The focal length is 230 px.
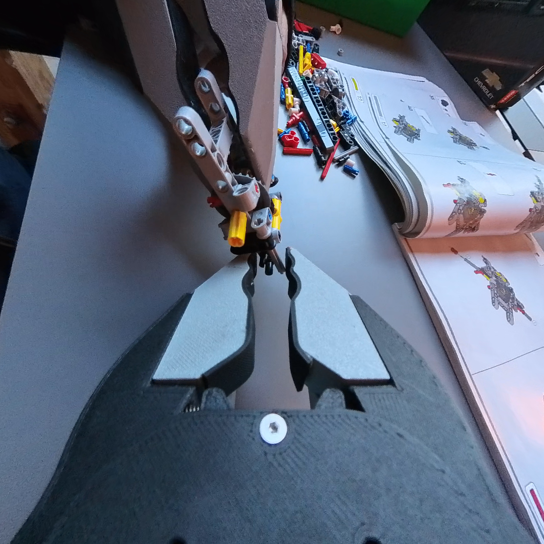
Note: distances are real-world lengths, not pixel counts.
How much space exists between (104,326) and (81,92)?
0.198 m

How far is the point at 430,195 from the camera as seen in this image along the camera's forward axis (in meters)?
0.194

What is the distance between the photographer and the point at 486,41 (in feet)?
1.162

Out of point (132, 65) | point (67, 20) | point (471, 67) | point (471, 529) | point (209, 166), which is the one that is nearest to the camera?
point (471, 529)

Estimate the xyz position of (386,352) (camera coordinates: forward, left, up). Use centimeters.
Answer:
(7.2, -3.6, -2.5)

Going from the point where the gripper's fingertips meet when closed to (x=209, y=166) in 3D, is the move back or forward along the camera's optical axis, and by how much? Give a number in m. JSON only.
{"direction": "back", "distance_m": 0.065}

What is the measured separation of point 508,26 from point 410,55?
0.408 feet

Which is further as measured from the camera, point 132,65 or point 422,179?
point 422,179

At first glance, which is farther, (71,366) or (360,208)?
(360,208)

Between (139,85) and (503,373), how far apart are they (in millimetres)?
317

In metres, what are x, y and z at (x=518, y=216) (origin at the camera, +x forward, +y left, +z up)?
(0.212, -0.229, 0.052)

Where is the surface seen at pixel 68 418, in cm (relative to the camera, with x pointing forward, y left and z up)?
(11.6, 10.4, -7.5)

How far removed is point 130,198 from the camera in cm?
16.8

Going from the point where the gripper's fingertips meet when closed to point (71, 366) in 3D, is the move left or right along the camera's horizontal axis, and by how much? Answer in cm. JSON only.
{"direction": "left", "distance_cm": 10.9}

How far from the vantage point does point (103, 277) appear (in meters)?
0.144

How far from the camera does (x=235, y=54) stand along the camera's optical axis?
0.313 feet

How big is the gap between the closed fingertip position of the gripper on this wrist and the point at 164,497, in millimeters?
126

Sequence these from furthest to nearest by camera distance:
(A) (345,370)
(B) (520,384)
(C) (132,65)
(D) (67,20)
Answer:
(D) (67,20) > (B) (520,384) > (C) (132,65) > (A) (345,370)

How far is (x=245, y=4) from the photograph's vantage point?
0.091 meters

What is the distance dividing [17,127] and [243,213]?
1.120m

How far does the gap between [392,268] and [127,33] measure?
229mm

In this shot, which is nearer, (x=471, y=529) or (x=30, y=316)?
(x=471, y=529)

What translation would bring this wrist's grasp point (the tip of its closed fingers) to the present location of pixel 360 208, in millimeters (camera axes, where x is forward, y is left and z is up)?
(70, -87, 48)

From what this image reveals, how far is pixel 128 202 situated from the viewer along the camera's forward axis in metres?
0.166

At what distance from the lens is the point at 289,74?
252 millimetres

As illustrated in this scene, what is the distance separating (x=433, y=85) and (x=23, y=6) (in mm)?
497

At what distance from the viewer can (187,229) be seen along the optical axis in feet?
0.559
